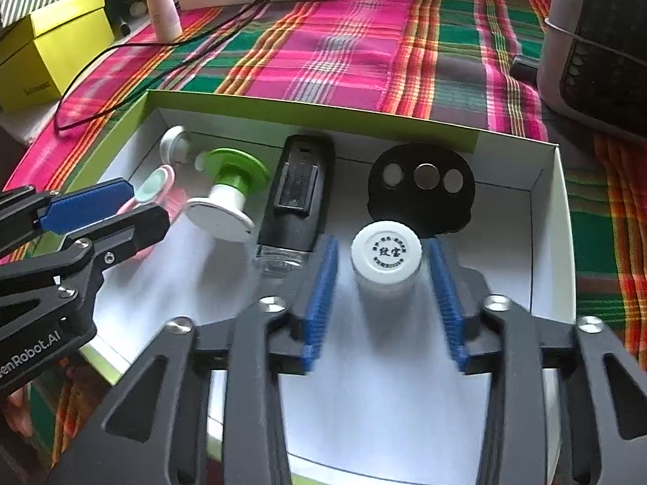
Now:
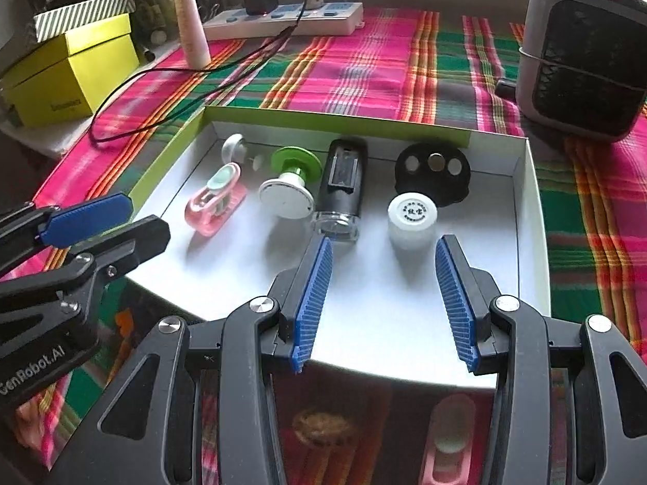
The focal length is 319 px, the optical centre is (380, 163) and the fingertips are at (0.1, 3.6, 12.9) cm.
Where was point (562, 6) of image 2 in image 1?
out of view
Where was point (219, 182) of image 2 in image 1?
[149, 192]
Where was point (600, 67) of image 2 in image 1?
[645, 52]
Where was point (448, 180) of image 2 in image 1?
[444, 198]
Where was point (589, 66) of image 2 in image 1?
[633, 49]
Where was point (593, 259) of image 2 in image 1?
[624, 311]
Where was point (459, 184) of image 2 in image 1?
[458, 205]
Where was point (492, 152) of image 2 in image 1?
[506, 159]
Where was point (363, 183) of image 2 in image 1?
[327, 195]
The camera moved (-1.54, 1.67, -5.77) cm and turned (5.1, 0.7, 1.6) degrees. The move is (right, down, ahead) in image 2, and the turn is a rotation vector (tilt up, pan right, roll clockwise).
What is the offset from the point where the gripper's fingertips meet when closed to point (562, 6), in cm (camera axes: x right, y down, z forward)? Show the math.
Same point in image 1: out of view, so can't triangulate
Estimated depth ≈ 17.7 cm
Right of the camera ≈ 12.8 cm
Down from the camera ≈ -11.1 cm
From the fingertips = (right, down, depth) − fingertips = (12.8, -11.1, 17.7) − (0.1, 3.6, 12.9) = (12.7, -14.7, 4.8) cm
Between the fingers? no
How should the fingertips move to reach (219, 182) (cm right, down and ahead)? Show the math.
Same point in image 1: (149, 192)
Lens distortion: too large to triangulate
Estimated depth ≈ 18.2 cm
Right of the camera ≈ -10.1 cm
Down from the camera ≈ 1.2 cm
From the fingertips = (right, down, depth) − fingertips = (-10.1, 1.2, 18.2) − (0.1, 3.6, 12.9) = (-10.2, -2.4, 5.3) cm
Between the fingers? no
